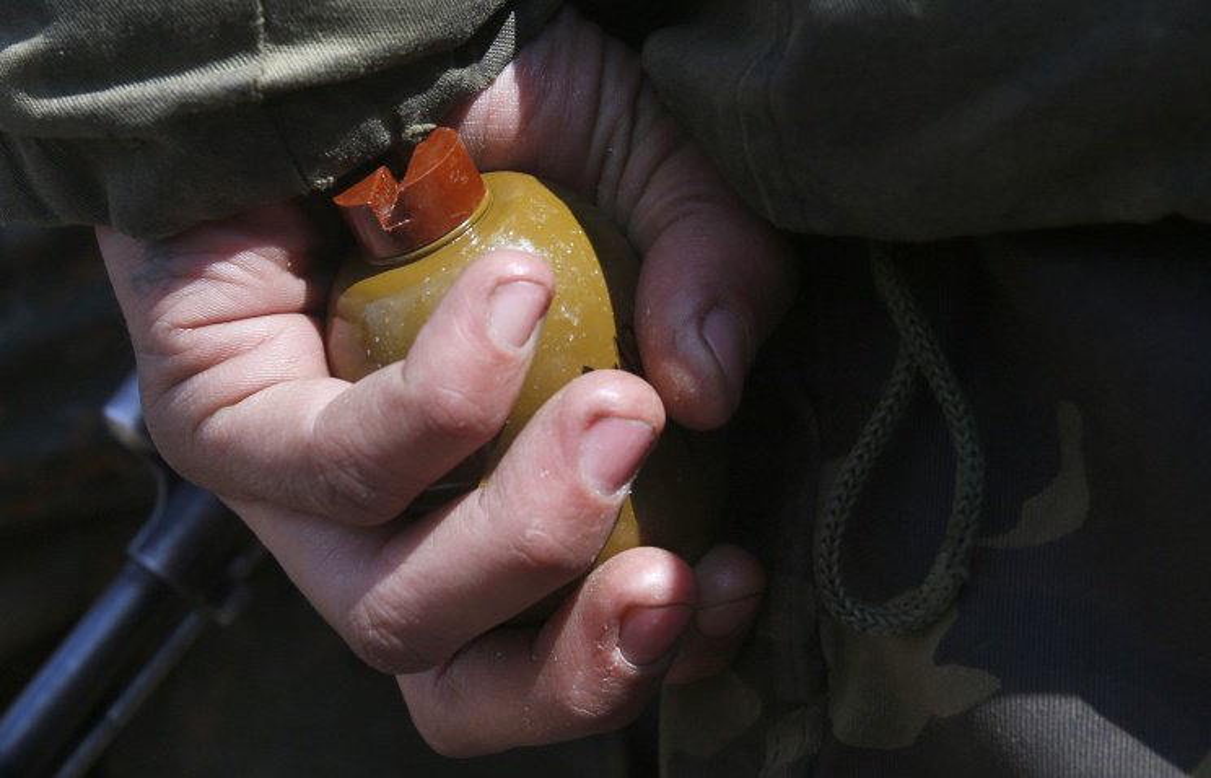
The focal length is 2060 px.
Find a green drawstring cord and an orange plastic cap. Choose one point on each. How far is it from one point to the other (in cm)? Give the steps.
Green drawstring cord: pixel (868, 456), depth ≈ 34.4 cm
Orange plastic cap: pixel (414, 199), depth ≈ 34.7 cm
Gap across the image ≈ 8.7 cm
Depth gap = 34.7 − 34.4 = 0.3 cm
Distance = √(gap across the image² + depth gap²) = √(8.7² + 0.3²) = 8.7 cm
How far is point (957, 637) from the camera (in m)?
0.329
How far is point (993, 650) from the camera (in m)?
0.325
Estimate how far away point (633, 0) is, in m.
0.395
